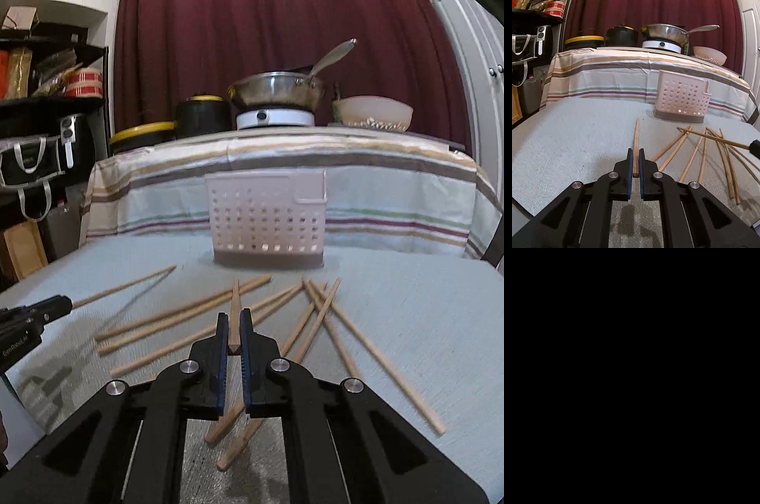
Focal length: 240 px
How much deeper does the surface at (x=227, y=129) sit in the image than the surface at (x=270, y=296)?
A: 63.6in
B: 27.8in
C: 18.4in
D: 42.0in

C

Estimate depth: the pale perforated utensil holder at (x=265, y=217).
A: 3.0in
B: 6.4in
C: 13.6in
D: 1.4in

C

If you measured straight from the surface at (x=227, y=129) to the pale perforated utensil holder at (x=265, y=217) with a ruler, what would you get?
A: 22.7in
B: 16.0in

A

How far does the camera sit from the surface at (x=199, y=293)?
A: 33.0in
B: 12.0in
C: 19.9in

B

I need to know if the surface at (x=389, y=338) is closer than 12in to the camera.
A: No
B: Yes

B

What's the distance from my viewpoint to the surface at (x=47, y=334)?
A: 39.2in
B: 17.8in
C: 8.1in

C

